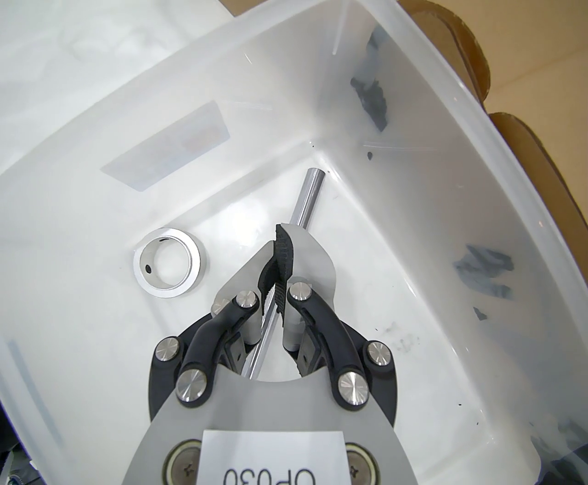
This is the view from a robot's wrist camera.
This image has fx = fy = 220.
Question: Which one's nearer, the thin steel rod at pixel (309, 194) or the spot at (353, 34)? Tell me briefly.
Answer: Pretty sure it's the spot at (353, 34).

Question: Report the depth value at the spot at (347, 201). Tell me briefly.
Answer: I'd say 164 millimetres.

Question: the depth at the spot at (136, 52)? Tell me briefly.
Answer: Around 180 millimetres.

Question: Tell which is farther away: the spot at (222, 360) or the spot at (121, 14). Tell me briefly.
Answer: I'd go with the spot at (121, 14).

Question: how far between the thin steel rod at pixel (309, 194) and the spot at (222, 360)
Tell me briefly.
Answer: I get 124 millimetres.

